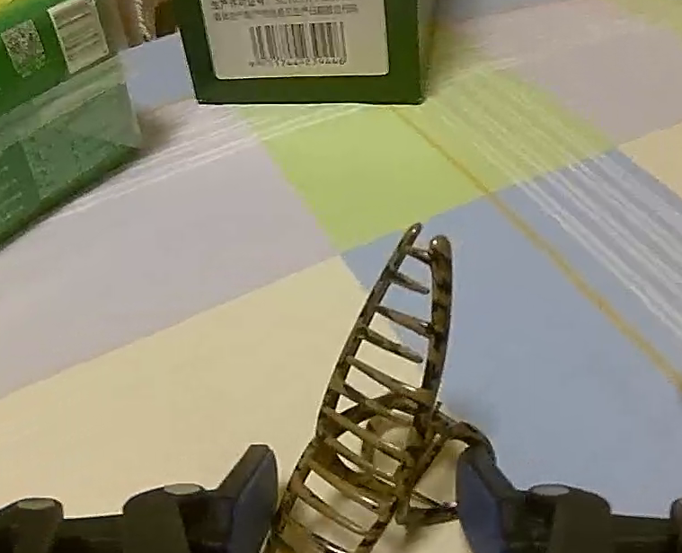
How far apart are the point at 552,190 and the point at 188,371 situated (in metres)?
0.165

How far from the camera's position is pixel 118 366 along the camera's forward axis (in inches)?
8.69

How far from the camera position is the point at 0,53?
0.239m

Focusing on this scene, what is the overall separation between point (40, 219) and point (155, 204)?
0.057 metres

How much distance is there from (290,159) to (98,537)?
234 millimetres

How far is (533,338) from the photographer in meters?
0.214

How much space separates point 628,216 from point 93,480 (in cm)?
22.3

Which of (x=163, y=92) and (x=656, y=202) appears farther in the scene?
(x=163, y=92)

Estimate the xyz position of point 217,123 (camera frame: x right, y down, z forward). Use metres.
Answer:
(-0.065, -0.080, 0.340)

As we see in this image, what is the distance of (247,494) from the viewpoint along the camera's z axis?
0.123m

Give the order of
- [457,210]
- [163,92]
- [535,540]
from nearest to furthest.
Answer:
[535,540]
[457,210]
[163,92]

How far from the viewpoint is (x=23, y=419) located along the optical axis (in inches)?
8.11

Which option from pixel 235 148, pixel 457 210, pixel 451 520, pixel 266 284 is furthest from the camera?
pixel 235 148

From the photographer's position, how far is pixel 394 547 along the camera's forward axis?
16.4 cm

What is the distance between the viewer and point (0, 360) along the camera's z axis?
0.227m

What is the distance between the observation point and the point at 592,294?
226mm

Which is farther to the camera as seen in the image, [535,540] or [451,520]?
[451,520]

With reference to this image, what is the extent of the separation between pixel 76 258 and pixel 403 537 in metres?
0.179

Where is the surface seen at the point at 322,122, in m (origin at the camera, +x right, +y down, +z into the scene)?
(-0.010, -0.077, 0.332)

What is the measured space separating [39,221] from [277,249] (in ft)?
0.394

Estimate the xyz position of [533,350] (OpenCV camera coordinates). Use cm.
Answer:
(6.2, 2.4, 21.1)

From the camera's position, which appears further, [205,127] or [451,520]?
[205,127]

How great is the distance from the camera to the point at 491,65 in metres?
0.369
